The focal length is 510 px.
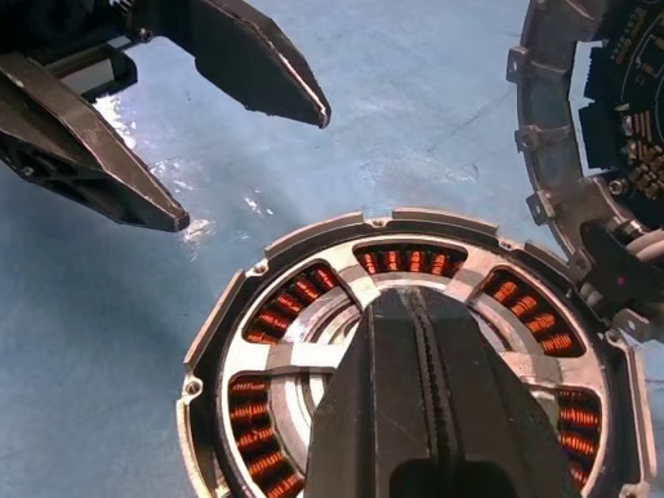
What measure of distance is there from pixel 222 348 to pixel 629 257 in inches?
3.49

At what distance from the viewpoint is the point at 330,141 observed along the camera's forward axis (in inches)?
8.61

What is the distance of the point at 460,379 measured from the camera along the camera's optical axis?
6.8 cm

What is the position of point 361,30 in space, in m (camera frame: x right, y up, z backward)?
(0.017, 0.126, -0.292)

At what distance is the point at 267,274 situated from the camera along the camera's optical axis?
0.12 m

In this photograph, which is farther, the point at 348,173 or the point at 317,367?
the point at 348,173

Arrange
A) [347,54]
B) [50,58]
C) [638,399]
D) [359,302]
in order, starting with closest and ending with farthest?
[638,399] → [359,302] → [50,58] → [347,54]

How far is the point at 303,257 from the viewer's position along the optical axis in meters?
0.13

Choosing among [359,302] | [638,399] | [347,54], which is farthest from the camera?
[347,54]

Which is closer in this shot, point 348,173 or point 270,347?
point 270,347

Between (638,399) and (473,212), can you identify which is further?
(473,212)

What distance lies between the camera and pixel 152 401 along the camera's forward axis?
5.40 inches

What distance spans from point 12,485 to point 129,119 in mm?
160

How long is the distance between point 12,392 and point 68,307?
0.03m

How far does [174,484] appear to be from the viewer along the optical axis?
0.12 metres

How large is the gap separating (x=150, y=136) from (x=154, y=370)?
0.391ft

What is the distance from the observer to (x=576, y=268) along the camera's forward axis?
0.12 m

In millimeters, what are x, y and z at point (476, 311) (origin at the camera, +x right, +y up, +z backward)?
(34, -15, -121)

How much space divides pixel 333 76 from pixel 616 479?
21.5 cm

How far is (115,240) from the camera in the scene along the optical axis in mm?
179

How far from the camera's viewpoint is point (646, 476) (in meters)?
0.09

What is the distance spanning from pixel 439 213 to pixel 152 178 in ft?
0.23

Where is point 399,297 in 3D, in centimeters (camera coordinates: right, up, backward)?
(1.2, -0.9, -9.1)
